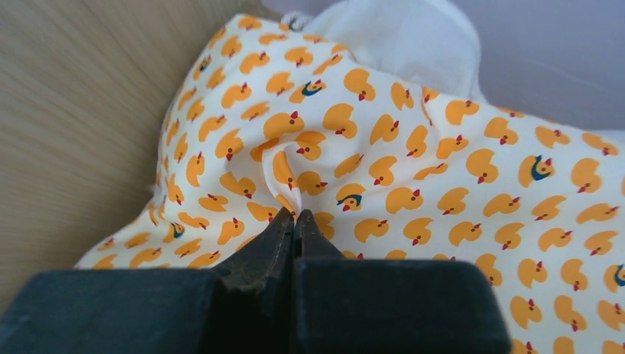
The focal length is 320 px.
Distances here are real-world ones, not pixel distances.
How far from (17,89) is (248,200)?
121 mm

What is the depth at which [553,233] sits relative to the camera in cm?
17.2

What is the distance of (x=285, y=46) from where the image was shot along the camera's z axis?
0.174 m

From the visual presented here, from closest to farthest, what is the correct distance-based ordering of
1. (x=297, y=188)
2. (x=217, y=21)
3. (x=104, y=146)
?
(x=297, y=188), (x=104, y=146), (x=217, y=21)

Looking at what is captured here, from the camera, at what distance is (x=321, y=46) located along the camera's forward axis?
172mm

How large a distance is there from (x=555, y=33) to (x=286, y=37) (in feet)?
0.725

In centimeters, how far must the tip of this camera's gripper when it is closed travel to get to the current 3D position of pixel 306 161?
2.6

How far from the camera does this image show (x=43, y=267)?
193 mm

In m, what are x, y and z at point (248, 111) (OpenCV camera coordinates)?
(-0.030, -0.032, 0.159)

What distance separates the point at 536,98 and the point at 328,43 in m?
0.254

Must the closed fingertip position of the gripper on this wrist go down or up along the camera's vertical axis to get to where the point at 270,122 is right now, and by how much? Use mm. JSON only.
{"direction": "up", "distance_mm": 43}

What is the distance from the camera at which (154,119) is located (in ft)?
0.721

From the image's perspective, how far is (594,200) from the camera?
0.167 m

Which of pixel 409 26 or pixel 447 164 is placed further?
pixel 409 26

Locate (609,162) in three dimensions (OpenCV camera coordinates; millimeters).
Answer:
(159, -7, 166)

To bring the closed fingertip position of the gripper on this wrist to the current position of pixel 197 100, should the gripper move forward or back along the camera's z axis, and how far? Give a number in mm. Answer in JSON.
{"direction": "forward", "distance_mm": 30}

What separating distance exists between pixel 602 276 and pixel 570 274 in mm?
14

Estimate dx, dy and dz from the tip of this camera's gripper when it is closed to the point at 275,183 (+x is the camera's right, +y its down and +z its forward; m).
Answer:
(-0.010, -0.014, 0.000)

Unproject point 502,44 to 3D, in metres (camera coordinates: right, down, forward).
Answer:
(0.171, -0.116, 0.277)

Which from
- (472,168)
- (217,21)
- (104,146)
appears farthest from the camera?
(217,21)

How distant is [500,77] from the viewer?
0.308 m

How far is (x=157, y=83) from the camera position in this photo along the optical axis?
21.0 centimetres

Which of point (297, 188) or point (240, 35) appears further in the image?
point (240, 35)

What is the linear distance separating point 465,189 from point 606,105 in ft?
0.738

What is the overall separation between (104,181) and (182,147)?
2.99 inches

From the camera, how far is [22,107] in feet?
0.505

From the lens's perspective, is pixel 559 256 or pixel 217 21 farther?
pixel 217 21
